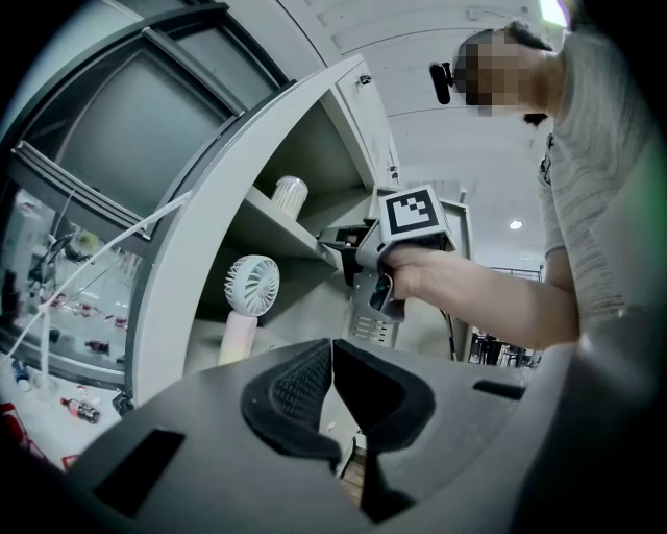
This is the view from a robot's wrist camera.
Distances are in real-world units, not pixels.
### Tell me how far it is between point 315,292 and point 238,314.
about 23.6 centimetres

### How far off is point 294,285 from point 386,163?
about 49.4 centimetres

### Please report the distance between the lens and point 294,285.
about 40.6 centimetres

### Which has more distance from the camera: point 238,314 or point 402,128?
point 402,128

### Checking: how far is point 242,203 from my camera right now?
about 17.2 centimetres

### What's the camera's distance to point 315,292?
about 36.6 centimetres

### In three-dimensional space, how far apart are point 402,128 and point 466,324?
about 202.5 centimetres

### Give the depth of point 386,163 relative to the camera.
about 46.4 centimetres

